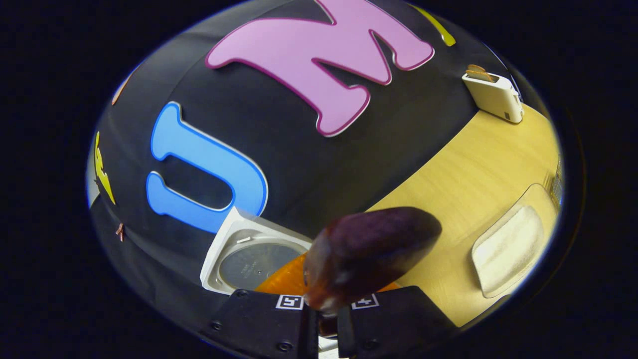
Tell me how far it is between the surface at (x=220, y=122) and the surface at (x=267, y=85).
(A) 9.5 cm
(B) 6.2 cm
(A)
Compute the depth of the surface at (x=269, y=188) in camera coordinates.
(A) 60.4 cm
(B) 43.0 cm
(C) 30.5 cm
(C)
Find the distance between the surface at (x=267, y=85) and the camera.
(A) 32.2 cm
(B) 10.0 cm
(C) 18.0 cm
(C)
